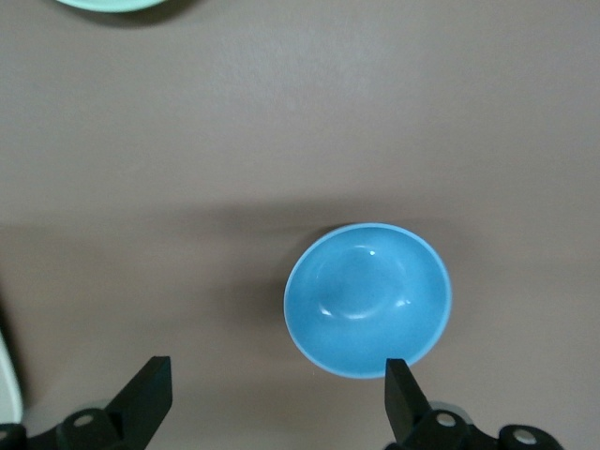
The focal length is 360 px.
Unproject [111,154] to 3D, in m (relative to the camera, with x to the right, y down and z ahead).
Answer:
(-0.164, -0.064, 0.308)

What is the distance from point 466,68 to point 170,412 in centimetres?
43.2

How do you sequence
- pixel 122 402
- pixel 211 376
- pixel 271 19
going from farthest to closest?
pixel 211 376 → pixel 271 19 → pixel 122 402

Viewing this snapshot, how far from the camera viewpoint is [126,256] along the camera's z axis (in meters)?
0.33

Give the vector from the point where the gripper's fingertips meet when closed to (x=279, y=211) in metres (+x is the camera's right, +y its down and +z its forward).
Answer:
(-0.010, -0.078, 0.161)

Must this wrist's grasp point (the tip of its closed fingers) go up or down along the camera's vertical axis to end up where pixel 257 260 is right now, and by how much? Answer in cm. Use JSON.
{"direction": "up", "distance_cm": 3.3}

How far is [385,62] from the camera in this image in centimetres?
29.6

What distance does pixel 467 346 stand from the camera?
36.8 centimetres

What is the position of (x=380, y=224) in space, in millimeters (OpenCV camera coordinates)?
(64, -4, 303)

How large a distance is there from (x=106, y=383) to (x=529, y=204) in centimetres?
44.7

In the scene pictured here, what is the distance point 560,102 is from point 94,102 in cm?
39.2

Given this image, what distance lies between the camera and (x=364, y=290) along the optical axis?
0.34 m

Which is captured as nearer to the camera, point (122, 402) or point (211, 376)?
point (122, 402)

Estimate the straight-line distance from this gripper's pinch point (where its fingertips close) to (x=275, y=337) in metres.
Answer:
0.20

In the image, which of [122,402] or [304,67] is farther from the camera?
[304,67]

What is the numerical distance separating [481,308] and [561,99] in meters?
0.20

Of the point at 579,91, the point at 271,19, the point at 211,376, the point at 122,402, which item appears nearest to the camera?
the point at 122,402

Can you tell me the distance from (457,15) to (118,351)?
0.43 metres

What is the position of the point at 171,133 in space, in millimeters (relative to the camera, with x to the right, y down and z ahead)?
(-111, -80, 305)

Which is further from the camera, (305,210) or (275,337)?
(275,337)

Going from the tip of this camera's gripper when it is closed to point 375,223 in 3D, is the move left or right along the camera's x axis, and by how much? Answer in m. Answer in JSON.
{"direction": "right", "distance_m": 0.071}

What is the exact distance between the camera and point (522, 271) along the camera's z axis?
34.8cm

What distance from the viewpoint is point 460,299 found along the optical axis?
354mm

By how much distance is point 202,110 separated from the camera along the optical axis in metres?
0.30

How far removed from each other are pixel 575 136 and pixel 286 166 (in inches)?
10.02

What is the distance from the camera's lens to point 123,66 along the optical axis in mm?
290

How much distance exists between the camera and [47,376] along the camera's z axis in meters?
0.36
